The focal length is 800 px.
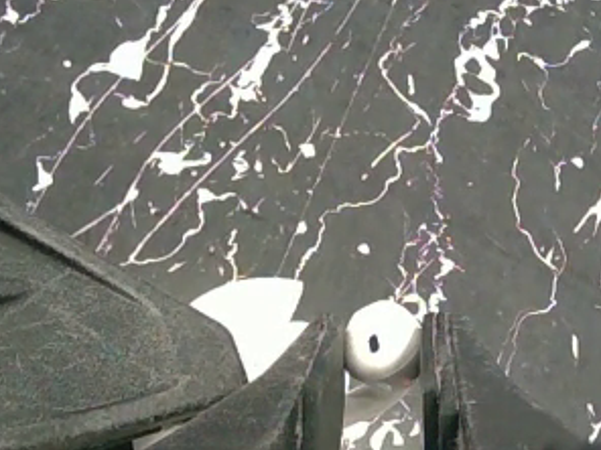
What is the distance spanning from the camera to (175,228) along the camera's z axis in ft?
1.03

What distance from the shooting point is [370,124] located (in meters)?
0.35

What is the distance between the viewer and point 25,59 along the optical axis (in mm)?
326

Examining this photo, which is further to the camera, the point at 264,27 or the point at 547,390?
the point at 264,27

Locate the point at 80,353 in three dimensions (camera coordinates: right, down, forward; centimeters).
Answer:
(-3.1, 1.8, 12.0)

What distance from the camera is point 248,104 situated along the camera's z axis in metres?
0.34

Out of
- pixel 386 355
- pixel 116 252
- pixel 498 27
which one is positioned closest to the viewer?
pixel 386 355

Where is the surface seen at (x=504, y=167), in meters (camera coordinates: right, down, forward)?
(0.095, -0.027, 0.365)

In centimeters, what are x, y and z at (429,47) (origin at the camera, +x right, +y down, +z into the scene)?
(6.2, -8.6, 38.2)

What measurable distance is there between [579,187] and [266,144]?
0.15 metres

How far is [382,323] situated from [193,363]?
0.04 m

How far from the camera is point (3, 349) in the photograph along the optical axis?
115mm

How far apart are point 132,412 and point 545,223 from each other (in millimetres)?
276

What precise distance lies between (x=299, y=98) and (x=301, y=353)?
0.801 ft

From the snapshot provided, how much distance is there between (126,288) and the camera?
12.7 centimetres

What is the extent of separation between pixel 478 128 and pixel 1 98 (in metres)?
0.20

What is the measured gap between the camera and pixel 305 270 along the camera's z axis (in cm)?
31.9

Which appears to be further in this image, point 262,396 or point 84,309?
point 84,309

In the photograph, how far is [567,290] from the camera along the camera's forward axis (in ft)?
1.13

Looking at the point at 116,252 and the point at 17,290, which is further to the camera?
the point at 116,252

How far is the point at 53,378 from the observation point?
4.58 inches

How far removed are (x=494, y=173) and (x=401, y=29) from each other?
0.275ft

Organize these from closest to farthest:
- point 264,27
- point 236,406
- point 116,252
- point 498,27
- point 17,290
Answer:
point 236,406 < point 17,290 < point 116,252 < point 264,27 < point 498,27
